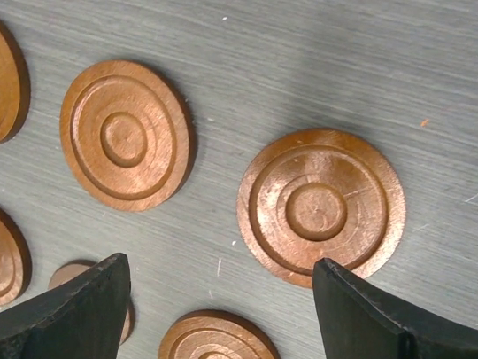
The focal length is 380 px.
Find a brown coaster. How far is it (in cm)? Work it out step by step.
Pixel: (319, 192)
Opposite edges: (238, 222), (402, 190)
Apparent span = √((402 − 238)² + (222 − 190)²) = 167 px
Actual span ≈ 10.8 cm
Distance from the camera = focal length × actual span / apparent span = 380 × 10.8 / 167 = 24.6 cm
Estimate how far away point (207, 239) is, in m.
0.296
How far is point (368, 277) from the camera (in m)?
0.266
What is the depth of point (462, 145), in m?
0.224
